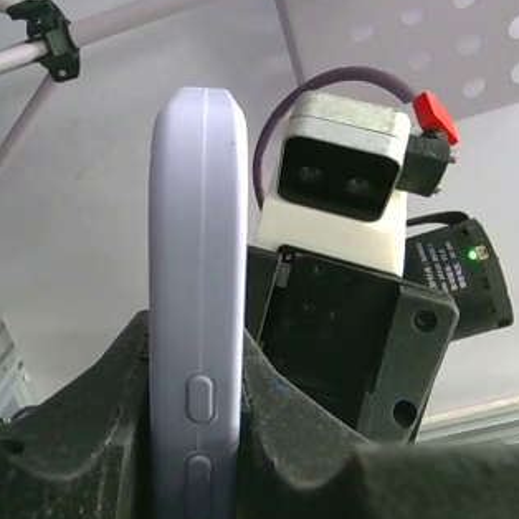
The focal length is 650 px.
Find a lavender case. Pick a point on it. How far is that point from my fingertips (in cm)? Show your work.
Where the fingertips would meet: pixel (189, 330), depth ≈ 14.9 cm
Lavender case: pixel (197, 263), depth ≈ 7.7 cm
Ahead = object depth − fingertip depth = 7.7 − 14.9 = -7.2 cm
Right of the fingertips ≈ 0.2 cm
Down from the fingertips ≈ -1.7 cm
Straight-line distance = √(ahead² + right² + down²) = √((-7.2)² + 0.2² + (-1.7)²) = 7.4 cm
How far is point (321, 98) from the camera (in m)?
0.23
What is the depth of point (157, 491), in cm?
8.1
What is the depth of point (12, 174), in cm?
74.6
